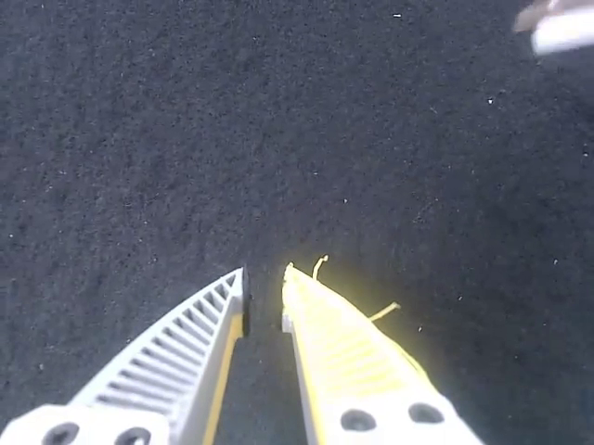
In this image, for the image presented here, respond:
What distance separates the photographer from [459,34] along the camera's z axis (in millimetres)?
210

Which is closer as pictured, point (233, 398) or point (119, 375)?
point (119, 375)

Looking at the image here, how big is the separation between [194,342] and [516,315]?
0.12 metres

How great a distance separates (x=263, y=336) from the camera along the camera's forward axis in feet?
0.52

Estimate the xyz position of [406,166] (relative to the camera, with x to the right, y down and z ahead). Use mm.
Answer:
(52, -22, 183)

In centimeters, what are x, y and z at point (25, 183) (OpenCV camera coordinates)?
(-11.6, -1.5, 18.8)

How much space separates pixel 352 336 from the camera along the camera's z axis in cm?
9.7

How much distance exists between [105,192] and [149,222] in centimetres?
2.6

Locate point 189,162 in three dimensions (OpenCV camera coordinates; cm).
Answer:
(-4.3, -2.4, 18.8)

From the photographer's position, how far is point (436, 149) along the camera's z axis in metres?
0.18

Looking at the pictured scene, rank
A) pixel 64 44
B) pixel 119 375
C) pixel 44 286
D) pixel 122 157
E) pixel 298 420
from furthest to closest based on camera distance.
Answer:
pixel 64 44
pixel 122 157
pixel 44 286
pixel 298 420
pixel 119 375

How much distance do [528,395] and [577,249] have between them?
6.1cm

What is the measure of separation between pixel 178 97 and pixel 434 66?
0.404 feet

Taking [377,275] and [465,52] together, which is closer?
[377,275]

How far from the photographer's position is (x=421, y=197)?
177mm

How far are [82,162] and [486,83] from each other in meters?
0.19

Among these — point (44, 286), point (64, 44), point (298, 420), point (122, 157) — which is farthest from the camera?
point (64, 44)

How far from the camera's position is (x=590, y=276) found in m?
0.16

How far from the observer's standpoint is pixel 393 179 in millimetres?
180

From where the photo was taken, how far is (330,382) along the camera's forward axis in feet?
0.28

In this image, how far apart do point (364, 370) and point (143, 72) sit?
0.595ft

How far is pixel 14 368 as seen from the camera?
0.16 metres

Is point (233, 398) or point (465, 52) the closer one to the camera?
point (233, 398)
